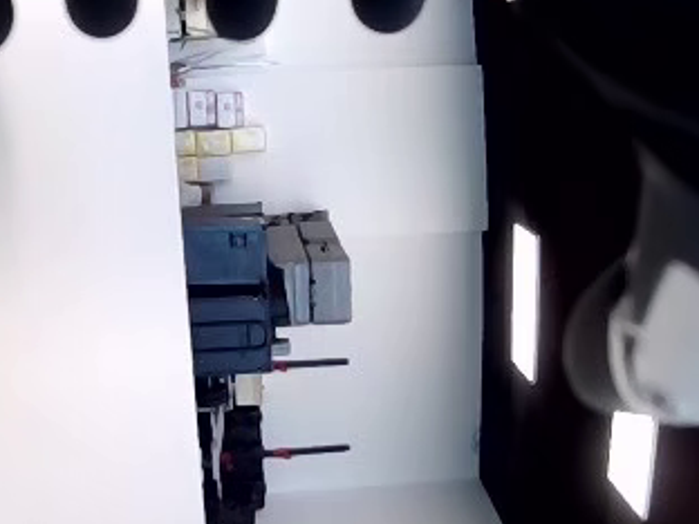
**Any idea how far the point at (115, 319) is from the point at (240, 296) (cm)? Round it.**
approx 271 cm

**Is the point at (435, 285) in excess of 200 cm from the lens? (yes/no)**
Yes

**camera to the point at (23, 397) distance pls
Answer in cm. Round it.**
I'd say 15 cm.

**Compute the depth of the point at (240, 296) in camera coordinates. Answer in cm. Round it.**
Looks like 296 cm.

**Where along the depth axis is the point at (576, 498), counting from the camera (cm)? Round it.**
288 cm from the camera.

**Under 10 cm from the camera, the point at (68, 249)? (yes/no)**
No

